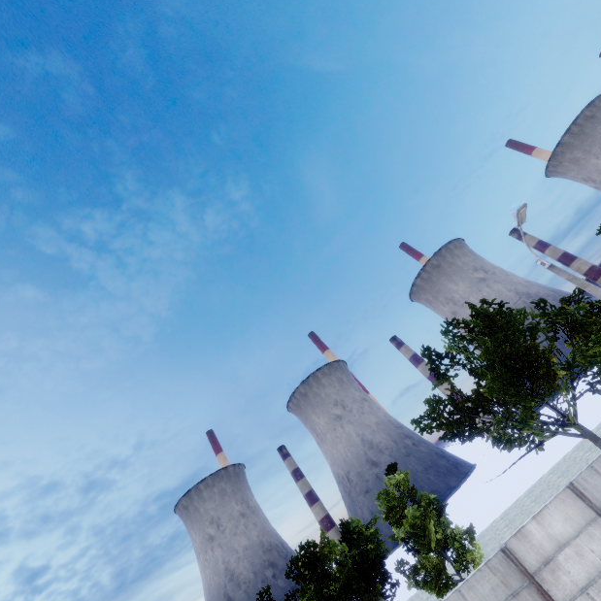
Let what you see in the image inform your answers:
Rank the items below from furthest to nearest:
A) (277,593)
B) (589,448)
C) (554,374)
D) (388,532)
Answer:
(277,593)
(388,532)
(589,448)
(554,374)

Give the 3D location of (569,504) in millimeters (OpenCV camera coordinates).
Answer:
(8504, 6458, 9819)

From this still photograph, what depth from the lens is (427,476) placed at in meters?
71.4

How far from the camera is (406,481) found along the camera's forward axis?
1663 centimetres

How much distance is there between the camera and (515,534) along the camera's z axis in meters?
10.1

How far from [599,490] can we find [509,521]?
22.4 metres

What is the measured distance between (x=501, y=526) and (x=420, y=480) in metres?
50.2

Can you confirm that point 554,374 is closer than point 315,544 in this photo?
Yes

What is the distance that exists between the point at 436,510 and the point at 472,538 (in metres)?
1.76

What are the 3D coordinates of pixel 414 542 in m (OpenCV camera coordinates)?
(5.25, 11.15, 14.31)

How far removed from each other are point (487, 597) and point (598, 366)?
943 cm

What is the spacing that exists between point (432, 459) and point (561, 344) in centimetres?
3921

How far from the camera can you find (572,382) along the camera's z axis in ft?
43.3

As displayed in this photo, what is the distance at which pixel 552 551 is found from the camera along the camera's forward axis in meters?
9.59

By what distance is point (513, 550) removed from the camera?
32.7ft

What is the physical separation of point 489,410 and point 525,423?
227 centimetres

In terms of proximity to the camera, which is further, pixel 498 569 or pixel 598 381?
pixel 598 381

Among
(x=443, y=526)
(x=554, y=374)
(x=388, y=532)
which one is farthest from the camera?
(x=388, y=532)

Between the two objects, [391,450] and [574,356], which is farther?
[391,450]

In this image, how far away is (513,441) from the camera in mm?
14209

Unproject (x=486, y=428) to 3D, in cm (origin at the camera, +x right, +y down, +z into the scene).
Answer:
(890, 614, 1480)

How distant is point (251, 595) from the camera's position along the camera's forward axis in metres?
77.4

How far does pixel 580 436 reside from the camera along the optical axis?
13.3 metres
